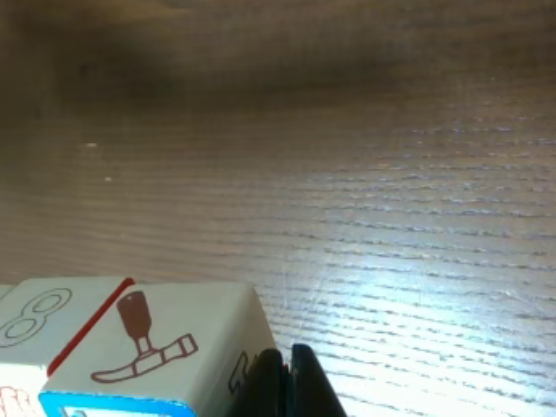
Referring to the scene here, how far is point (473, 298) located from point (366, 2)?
0.105 meters

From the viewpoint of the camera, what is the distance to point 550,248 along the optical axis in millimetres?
162

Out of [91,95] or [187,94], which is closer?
[187,94]

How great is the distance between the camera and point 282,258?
0.203 meters

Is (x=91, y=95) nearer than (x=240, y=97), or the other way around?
(x=240, y=97)

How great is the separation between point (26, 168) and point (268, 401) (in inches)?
8.95

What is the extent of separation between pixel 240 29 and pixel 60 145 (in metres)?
0.108

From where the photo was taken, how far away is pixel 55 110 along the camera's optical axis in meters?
0.243

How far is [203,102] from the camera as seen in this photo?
20.7cm

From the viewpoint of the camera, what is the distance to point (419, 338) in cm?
18.4

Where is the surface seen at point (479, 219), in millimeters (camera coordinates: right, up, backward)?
(65, -4, -169)

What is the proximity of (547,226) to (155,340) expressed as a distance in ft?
0.412

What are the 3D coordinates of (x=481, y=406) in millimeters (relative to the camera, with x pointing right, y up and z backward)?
(69, -67, -179)

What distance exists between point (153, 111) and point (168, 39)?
3.0 cm

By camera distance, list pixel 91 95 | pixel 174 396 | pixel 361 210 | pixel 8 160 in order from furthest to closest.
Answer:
pixel 8 160 > pixel 91 95 > pixel 361 210 > pixel 174 396

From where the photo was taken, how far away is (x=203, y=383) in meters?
0.084

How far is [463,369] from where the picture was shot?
0.179 m

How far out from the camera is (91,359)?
9.3 cm

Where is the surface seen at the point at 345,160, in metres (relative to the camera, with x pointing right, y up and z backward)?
(0.024, 0.017, -0.186)

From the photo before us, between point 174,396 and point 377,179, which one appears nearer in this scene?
point 174,396

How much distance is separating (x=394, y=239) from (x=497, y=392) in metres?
0.061

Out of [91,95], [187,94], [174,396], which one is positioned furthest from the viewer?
[91,95]

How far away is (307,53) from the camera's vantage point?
7.32 inches
